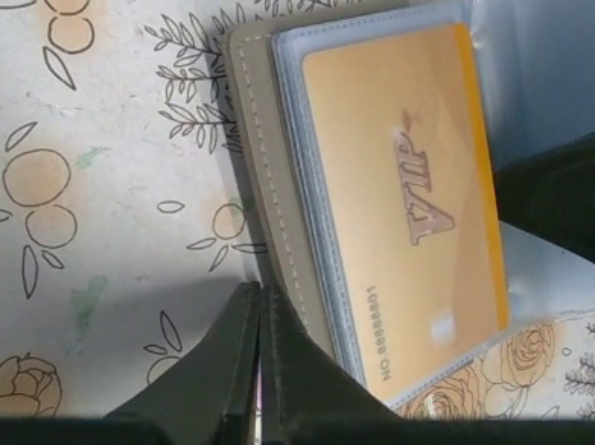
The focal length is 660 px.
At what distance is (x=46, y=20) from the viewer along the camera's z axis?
4.86 inches

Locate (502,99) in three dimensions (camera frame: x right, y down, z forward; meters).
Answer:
(0.056, -0.034, 0.181)

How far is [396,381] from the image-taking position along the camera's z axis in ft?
0.540

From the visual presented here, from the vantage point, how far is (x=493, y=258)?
17.7 centimetres

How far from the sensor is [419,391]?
169 mm

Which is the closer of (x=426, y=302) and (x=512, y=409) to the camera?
(x=426, y=302)

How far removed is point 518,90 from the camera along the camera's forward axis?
0.184 metres

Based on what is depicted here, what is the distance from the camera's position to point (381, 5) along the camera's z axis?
6.63 inches

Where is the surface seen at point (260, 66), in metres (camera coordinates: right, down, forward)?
(-0.008, -0.035, 0.144)

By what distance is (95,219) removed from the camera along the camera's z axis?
0.430 ft

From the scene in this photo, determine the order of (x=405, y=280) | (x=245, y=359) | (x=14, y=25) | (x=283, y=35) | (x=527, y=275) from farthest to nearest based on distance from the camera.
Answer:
(x=527, y=275) > (x=405, y=280) > (x=283, y=35) > (x=14, y=25) > (x=245, y=359)

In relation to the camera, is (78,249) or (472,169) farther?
(472,169)

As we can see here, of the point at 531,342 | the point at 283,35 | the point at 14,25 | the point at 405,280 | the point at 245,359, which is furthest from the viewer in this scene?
the point at 531,342

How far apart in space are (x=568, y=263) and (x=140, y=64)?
0.436 ft

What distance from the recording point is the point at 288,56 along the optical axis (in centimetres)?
14.2

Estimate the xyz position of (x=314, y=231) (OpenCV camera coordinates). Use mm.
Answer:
(4, 2, 152)

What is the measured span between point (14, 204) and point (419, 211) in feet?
0.306

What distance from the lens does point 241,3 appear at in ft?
0.480

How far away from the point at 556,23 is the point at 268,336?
0.133 m

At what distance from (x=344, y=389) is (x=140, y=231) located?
0.217 feet

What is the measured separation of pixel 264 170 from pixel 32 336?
0.060 meters

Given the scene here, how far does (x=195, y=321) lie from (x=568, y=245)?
0.100m

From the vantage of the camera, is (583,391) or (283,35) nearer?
(283,35)
